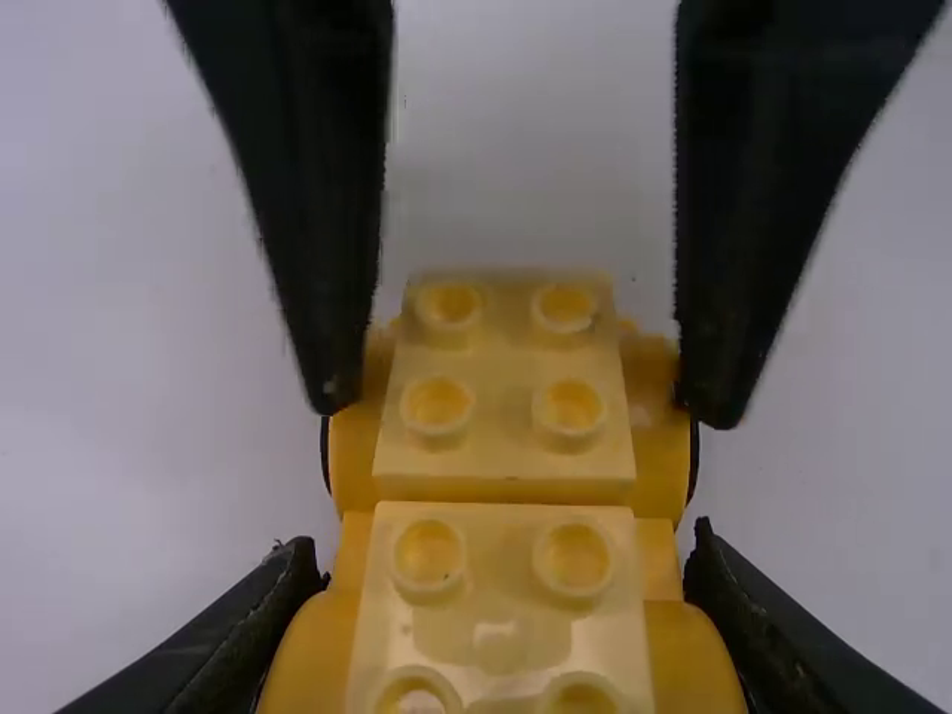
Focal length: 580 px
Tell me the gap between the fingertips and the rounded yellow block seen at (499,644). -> 3.6 centimeters from the fingertips.
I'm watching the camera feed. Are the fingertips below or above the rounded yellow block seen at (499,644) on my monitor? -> In the camera image, the fingertips are above the rounded yellow block seen at (499,644).
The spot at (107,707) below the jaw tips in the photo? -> Yes.
